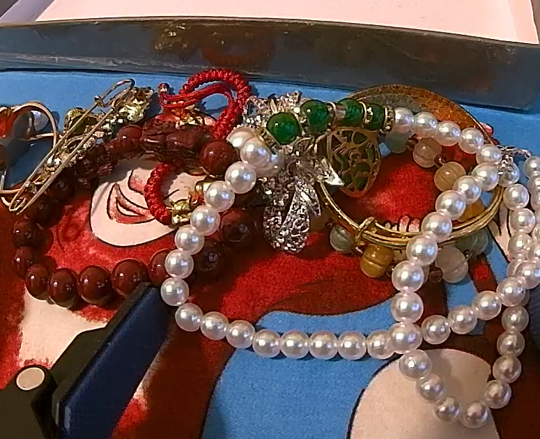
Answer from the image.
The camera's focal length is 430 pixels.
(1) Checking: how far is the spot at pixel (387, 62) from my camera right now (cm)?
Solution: 13.5 cm.
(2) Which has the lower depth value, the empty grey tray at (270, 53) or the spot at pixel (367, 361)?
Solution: The spot at pixel (367, 361).
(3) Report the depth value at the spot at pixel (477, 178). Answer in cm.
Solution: 10.6 cm.
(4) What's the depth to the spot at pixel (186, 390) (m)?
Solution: 0.110 m.
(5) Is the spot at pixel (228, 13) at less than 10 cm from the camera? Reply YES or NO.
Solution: NO.
